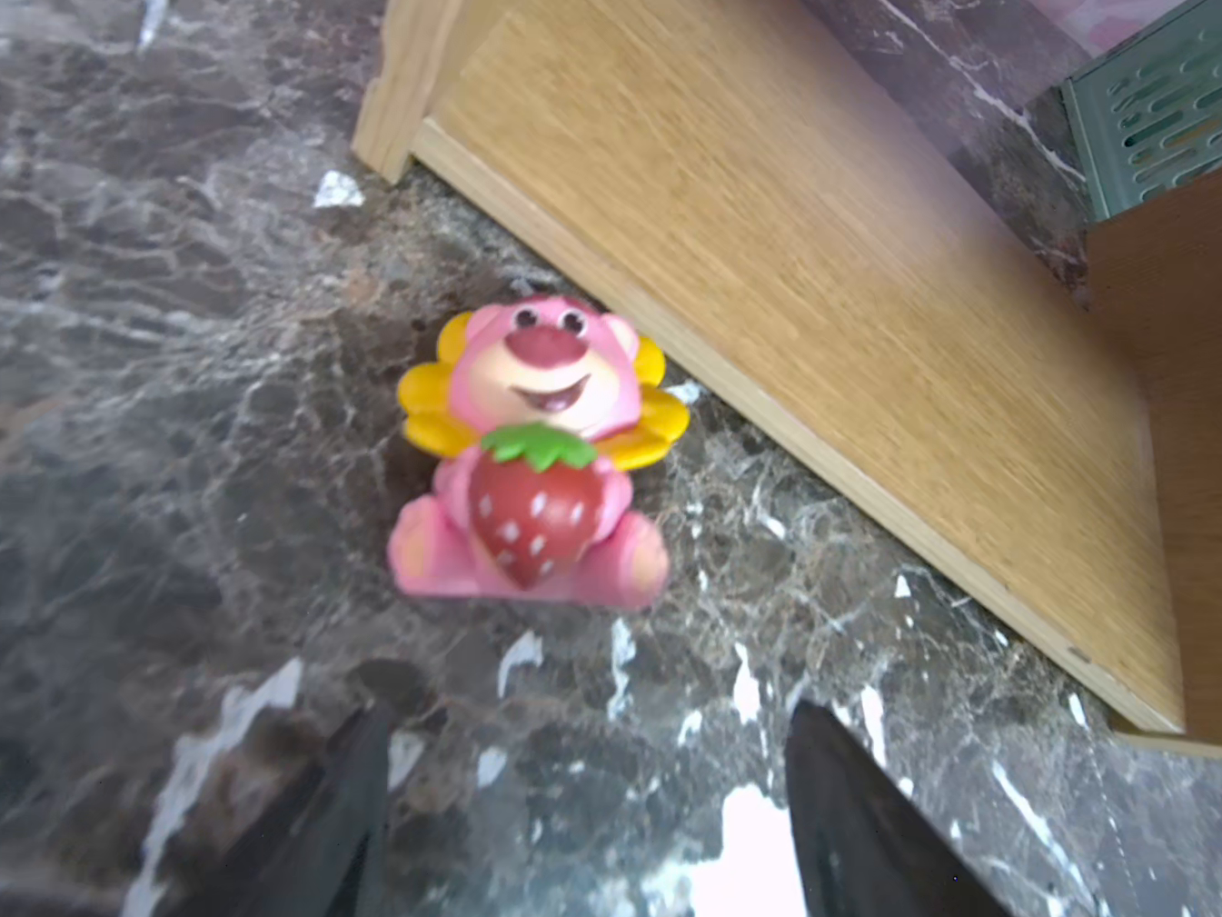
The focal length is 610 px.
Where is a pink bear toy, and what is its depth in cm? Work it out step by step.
Position in the image: (542, 411)
Edge pixels: (529, 599), (551, 297)
Size in pixels = sqrt((551 - 529)**2 + (599 - 297)**2) = 303 px
Physical size ~ 5.3 cm
Distance = focal length * physical size / size in pixels = 610 * 5.3 / 303 = 10.7 cm
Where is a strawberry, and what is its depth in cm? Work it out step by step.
Position in the image: (536, 483)
Edge pixels: (467, 482), (594, 528)
Size in pixels = sqrt((594 - 467)**2 + (528 - 482)**2) = 135 px
Physical size ~ 2.2 cm
Distance = focal length * physical size / size in pixels = 610 * 2.2 / 135 = 9.9 cm
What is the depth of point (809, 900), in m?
0.088
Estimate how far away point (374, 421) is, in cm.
12.6
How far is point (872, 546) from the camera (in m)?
0.189
